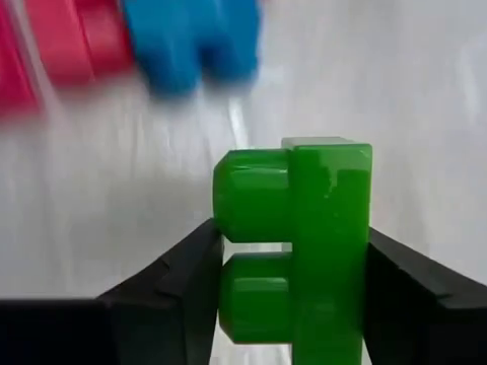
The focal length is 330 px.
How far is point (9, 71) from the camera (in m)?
0.137
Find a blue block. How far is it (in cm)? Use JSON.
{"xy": [193, 34], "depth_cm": 15.5}
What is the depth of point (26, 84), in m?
0.146
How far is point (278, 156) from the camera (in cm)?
8.7
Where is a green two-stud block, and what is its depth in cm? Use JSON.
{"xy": [292, 192], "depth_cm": 8.3}
